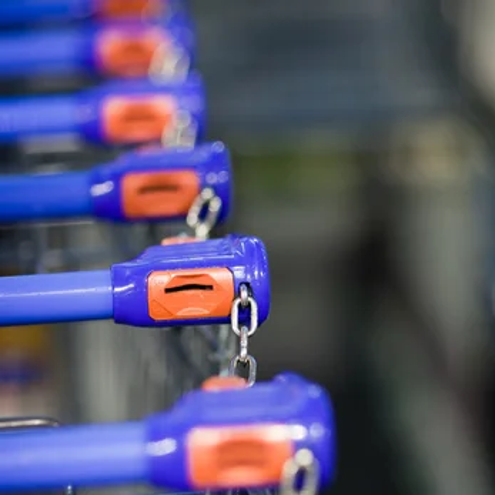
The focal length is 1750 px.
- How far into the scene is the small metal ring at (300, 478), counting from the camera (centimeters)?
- About 84.4 cm.
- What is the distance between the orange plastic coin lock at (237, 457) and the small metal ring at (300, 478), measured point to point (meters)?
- It comes to 0.033 m.
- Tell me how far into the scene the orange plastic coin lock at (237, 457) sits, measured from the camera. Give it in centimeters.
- 83.6 cm, roughly.
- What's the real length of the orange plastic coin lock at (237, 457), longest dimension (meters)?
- It measures roughly 0.050 m.
